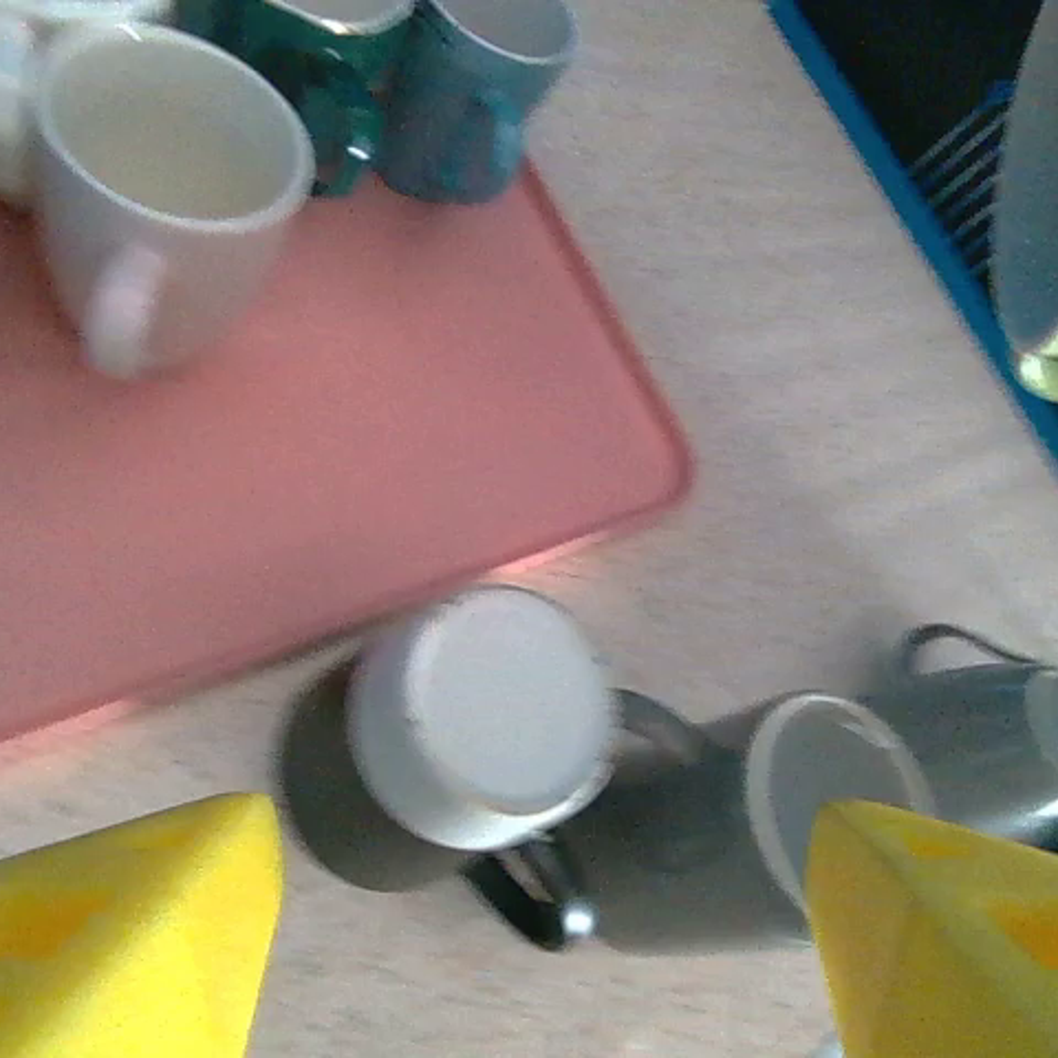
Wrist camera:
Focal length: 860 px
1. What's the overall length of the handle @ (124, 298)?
41 millimeters.
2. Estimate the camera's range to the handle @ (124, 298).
248 millimeters.
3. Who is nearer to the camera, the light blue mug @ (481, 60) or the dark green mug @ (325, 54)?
The dark green mug.
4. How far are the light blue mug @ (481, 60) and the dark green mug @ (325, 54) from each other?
78 millimeters.
